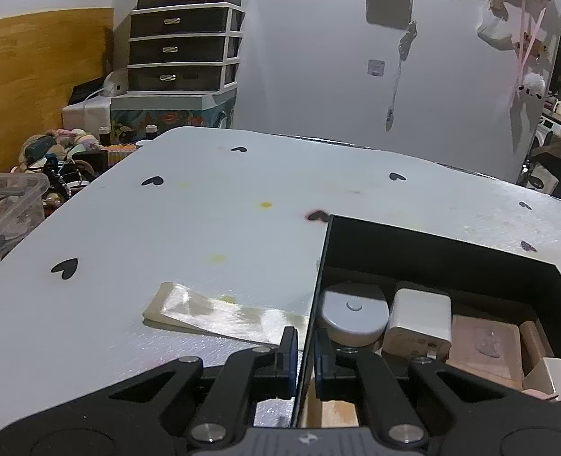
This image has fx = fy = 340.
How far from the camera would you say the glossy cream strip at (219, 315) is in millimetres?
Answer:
238
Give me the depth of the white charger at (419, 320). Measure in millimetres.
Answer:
208
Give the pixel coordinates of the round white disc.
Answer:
(354, 311)
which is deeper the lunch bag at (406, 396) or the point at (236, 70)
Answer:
no lunch bag in view
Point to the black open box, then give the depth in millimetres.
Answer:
(442, 244), 231 mm
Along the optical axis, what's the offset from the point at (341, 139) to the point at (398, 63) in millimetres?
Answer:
-177
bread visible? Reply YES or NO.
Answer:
NO
